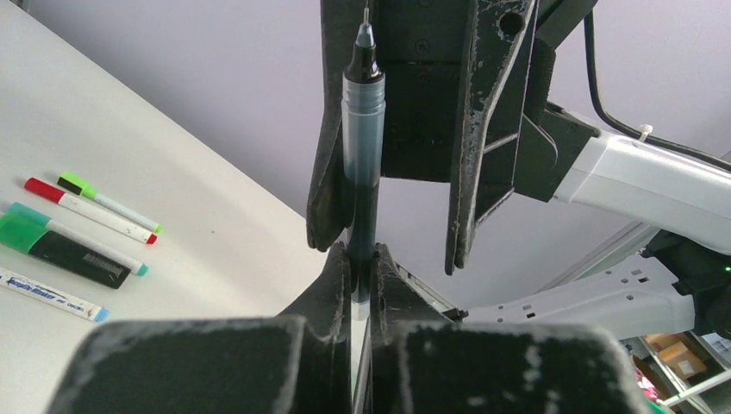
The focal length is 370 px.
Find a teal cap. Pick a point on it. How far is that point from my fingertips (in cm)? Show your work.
Where the fingertips would meet: at (363, 252), depth ≈ 14.9 cm
Teal cap: at (21, 233), depth ≈ 31.0 cm
Forward = object depth - fingertip depth = 31.0 - 14.9 = 16.1 cm
Right of the fingertips ≈ -29.0 cm
Down from the fingertips ≈ 0.3 cm
Total distance = sqrt(forward^2 + right^2 + down^2) = sqrt(16.1^2 + (-29.0)^2 + 0.3^2) = 33.2 cm
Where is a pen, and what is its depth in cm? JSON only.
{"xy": [41, 189], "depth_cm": 35.3}
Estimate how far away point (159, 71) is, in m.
0.60
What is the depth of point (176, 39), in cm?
58.2
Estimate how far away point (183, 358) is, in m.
0.03
